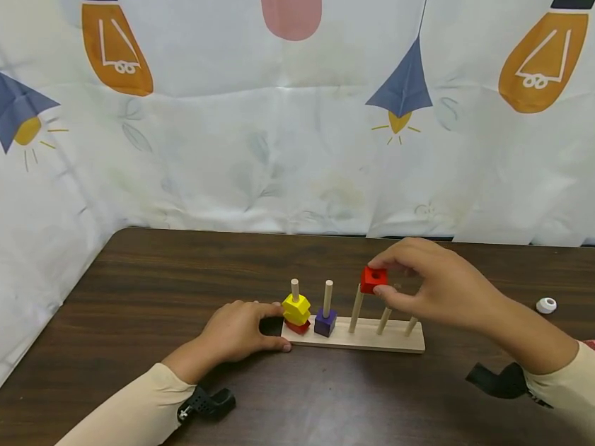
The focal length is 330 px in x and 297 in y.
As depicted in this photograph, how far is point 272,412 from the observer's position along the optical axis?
42.8 cm

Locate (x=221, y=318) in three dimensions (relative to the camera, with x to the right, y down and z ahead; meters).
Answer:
(-0.106, 0.147, 0.457)

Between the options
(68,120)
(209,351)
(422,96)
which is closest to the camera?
(209,351)

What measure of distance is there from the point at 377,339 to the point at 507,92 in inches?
16.75

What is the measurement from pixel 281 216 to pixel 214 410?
0.381m

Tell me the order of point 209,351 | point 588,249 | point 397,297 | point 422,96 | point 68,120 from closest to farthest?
point 397,297 < point 209,351 < point 422,96 < point 68,120 < point 588,249

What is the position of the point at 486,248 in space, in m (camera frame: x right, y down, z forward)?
(0.387, 0.057, 0.655)

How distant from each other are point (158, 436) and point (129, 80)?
1.640ft

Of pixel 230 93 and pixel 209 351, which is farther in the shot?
pixel 230 93

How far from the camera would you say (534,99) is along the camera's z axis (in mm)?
413

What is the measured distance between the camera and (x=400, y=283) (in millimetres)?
394

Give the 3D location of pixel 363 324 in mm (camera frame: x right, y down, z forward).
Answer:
(103, 178, 507)

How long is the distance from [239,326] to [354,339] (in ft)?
0.579

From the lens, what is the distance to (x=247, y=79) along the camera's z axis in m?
0.464

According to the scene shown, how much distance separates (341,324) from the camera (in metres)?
0.509

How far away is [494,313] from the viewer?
0.958ft

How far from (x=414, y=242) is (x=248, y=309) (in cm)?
25.6

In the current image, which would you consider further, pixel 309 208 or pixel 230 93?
pixel 309 208

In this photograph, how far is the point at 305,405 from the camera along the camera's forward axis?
434 mm

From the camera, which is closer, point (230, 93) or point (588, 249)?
point (230, 93)

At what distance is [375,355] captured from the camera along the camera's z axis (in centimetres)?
48.7

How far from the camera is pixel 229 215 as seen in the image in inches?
26.07

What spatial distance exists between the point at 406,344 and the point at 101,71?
0.613 metres
